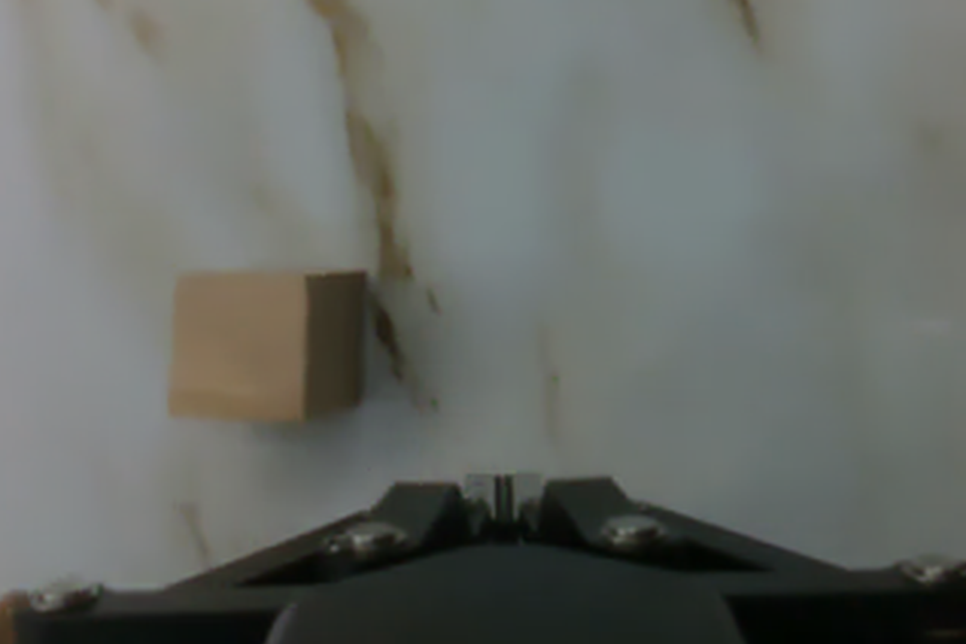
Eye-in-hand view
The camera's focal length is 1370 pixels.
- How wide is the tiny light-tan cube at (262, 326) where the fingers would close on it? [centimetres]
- 3.9 cm
